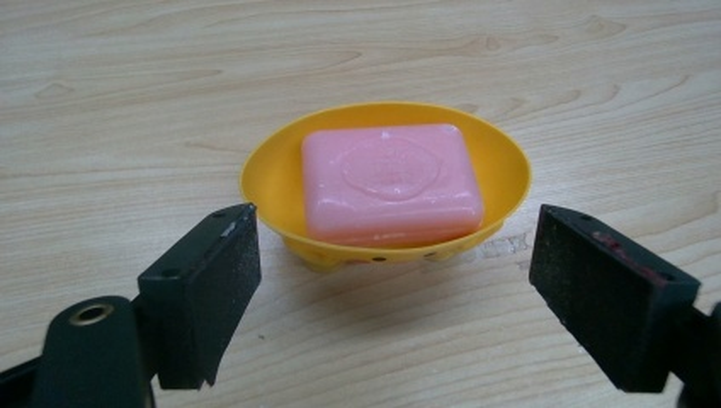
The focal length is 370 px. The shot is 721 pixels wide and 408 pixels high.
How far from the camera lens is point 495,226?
153 mm

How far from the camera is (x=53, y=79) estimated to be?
0.238 metres

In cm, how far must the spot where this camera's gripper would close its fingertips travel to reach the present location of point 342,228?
4.0

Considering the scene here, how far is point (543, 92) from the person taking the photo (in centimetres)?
26.8

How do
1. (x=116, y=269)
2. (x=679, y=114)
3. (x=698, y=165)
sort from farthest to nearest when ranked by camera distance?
(x=679, y=114), (x=698, y=165), (x=116, y=269)

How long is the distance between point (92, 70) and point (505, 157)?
10.48 inches

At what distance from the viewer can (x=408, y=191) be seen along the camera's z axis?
6.15 inches

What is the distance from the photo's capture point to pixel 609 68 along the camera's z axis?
0.938 feet

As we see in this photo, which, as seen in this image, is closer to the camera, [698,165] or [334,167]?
[334,167]

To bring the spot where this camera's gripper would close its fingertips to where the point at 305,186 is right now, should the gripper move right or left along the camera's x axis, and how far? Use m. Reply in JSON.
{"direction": "left", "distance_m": 0.033}

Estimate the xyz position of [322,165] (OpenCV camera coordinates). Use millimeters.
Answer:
(-17, -17, 160)

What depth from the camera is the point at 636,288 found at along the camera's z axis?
2.61 inches

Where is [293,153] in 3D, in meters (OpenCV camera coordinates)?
(-0.032, -0.024, 0.174)

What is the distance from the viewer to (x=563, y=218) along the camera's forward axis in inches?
3.41

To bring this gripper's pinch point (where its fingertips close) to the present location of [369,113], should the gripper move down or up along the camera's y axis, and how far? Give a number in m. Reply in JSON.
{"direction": "up", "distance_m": 0.051}

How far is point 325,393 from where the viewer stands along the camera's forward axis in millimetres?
169

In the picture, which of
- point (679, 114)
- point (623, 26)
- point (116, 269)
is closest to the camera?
point (116, 269)

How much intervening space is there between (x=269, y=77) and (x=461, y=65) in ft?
0.461

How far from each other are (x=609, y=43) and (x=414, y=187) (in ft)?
0.863

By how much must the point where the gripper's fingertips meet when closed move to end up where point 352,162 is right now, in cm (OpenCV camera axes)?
(-1.3, -2.6, 4.7)

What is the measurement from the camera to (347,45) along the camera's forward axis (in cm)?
27.5

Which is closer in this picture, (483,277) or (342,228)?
(342,228)

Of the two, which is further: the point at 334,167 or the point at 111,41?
the point at 111,41

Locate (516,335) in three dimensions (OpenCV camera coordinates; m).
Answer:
(0.079, 0.067, 0.188)

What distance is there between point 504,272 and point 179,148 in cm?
20.3

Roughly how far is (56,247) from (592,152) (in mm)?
323

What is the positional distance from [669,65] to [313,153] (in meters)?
0.311
